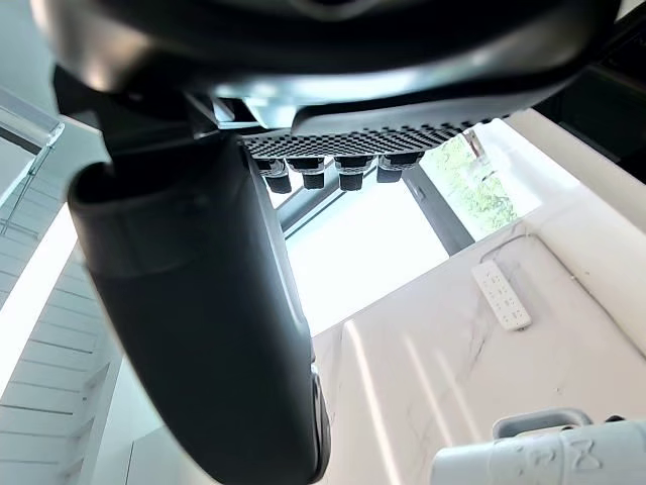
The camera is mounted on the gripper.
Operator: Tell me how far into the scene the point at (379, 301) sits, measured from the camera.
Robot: Along the camera's viewing axis, the point at (379, 301) is 122 centimeters out.
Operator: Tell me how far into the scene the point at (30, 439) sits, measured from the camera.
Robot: Along the camera's viewing axis, the point at (30, 439) is 159 centimeters out.
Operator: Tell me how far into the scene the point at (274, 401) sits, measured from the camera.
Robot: Along the camera's viewing axis, the point at (274, 401) is 6 centimeters out.
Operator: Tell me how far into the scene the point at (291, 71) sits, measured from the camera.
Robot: Along the camera's viewing axis, the point at (291, 71) is 5 centimeters out.
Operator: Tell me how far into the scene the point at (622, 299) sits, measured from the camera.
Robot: Along the camera's viewing axis, the point at (622, 299) is 57 centimeters out.
